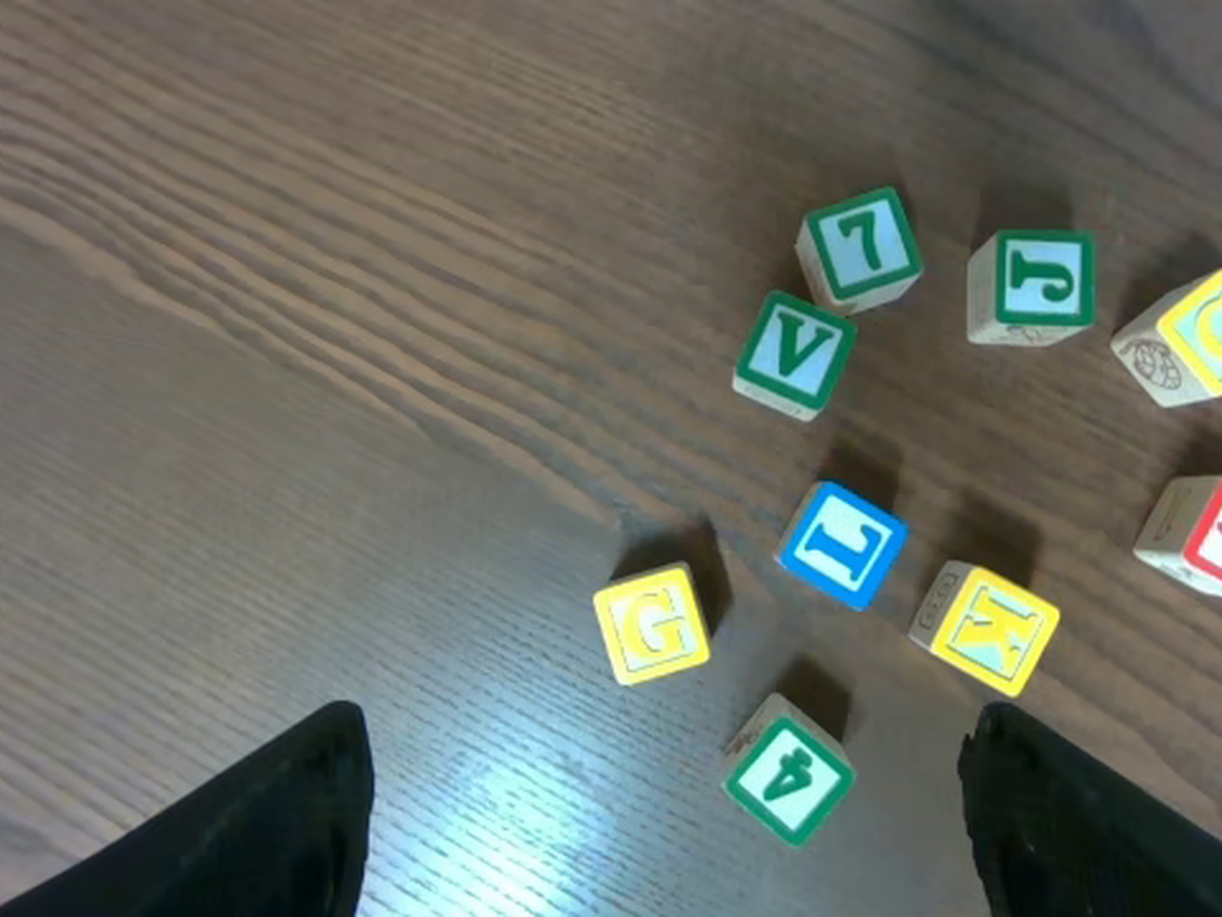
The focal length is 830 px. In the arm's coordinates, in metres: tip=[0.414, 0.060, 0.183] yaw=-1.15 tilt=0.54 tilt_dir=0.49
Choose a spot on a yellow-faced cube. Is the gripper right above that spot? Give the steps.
Yellow-faced cube: at (650, 620)
Going straight down, the gripper lands at: (675, 614)
Error right in the image ≈ -0.008 m
Error up in the image ≈ -0.002 m
Image right, in the arm's axes = (cos(yaw), sin(yaw)) = (cos(-1.15), sin(-1.15)) = (0.408, -0.913)
Image up, in the arm's axes = (-sin(yaw), cos(yaw)) = (0.913, 0.408)
Move = error right · image right + error up · image up = -0.008 · (0.408, -0.913) + (-0.002) · (0.913, 0.408) = (-0.005, 0.006) m
Goal = tip + move = (0.414, 0.060) + (-0.005, 0.006) = (0.409, 0.066) m
Distance to move = √((-0.005)² + 0.006²) = 0.008 m
Lined up (within 0.02 m)? 0.008 < 0.02, so yes
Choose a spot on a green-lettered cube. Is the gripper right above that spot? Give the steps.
Green-lettered cube: at (793, 357)
Going straight down, the gripper lands at: (675, 614)
Error right in the image ≈ 0.036 m
Error up in the image ≈ 0.079 m
Image right, in the arm's axes = (cos(yaw), sin(yaw)) = (cos(-1.15), sin(-1.15)) = (0.408, -0.913)
Image up, in the arm's axes = (-sin(yaw), cos(yaw)) = (0.913, 0.408)
Move = error right · image right + error up · image up = 0.036 · (0.408, -0.913) + 0.079 · (0.913, 0.408) = (0.087, -0.001) m
Goal = tip + move = (0.414, 0.060) + (0.087, -0.001) = (0.501, 0.059) m
Distance to move = √(0.087² + (-0.001)²) = 0.087 m
Lined up (within 0.02 m)? 0.087 ≥ 0.02, so no
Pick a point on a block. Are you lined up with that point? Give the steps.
Block: at (1205, 334)
Going straight down, the gripper lands at: (675, 614)
Error right in the image ≈ 0.161 m
Error up in the image ≈ 0.087 m
Image right, in the arm's axes = (cos(yaw), sin(yaw)) = (cos(-1.15), sin(-1.15)) = (0.408, -0.913)
Image up, in the arm's axes = (-sin(yaw), cos(yaw)) = (0.913, 0.408)
Move = error right · image right + error up · image up = 0.161 · (0.408, -0.913) + 0.087 · (0.913, 0.408) = (0.145, -0.111) m
Goal = tip + move = (0.414, 0.060) + (0.145, -0.111) = (0.559, -0.051) m
Distance to move = √(0.145² + (-0.111)²) = 0.183 m
Lined up (within 0.02 m)? 0.183 ≥ 0.02, so no
